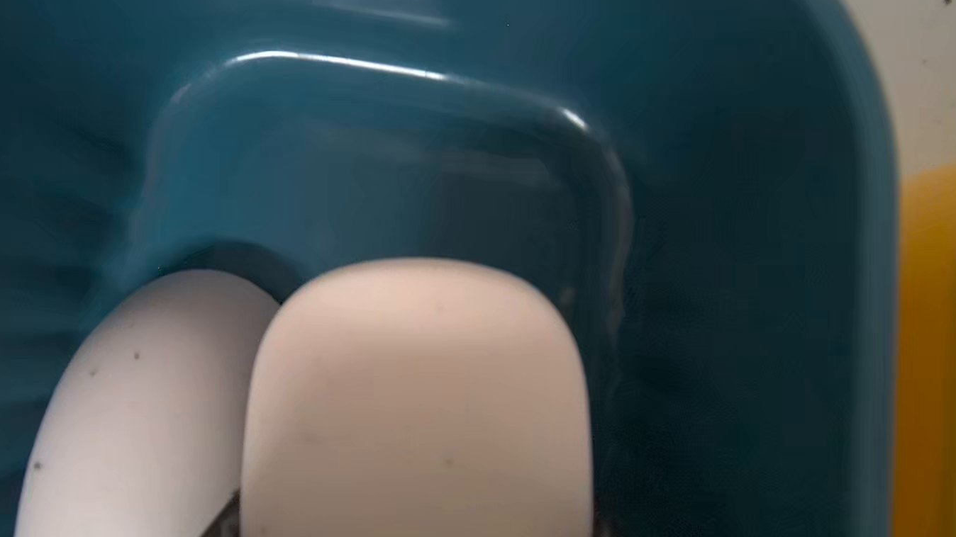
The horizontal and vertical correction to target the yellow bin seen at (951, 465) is 7.6 cm right and 3.0 cm up.
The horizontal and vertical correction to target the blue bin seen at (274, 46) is 4.1 cm left and 7.1 cm up.
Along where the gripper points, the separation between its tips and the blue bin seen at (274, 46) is 7.9 cm.
